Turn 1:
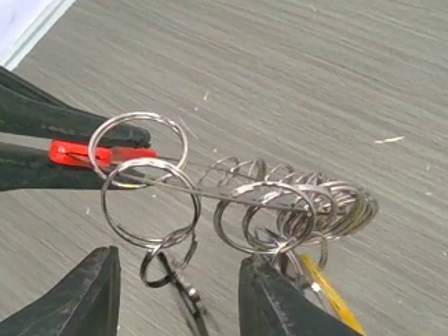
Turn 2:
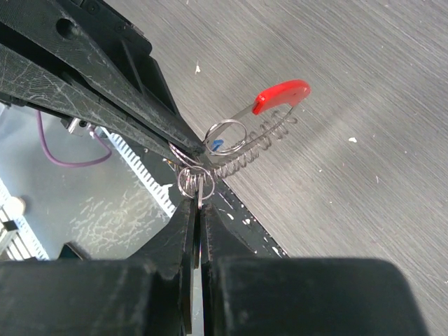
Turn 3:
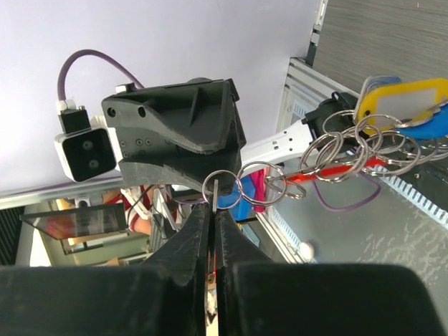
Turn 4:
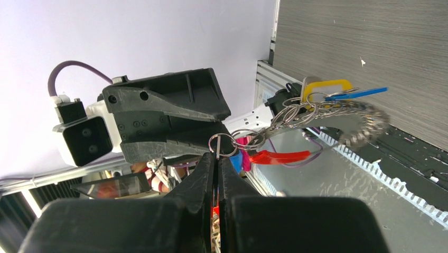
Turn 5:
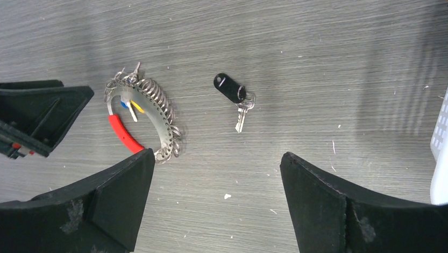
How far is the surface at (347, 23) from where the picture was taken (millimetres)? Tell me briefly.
Its depth is about 248 mm.
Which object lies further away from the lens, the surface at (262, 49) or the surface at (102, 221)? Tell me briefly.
My answer is the surface at (262, 49).
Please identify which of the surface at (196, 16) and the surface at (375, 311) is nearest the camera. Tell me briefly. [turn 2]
Should be the surface at (375, 311).
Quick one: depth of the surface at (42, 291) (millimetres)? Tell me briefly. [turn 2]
That's 31 mm.
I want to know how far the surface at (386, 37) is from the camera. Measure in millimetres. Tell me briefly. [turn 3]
559 mm, roughly.
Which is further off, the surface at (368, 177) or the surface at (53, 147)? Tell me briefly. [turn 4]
The surface at (53, 147), it's more distant.
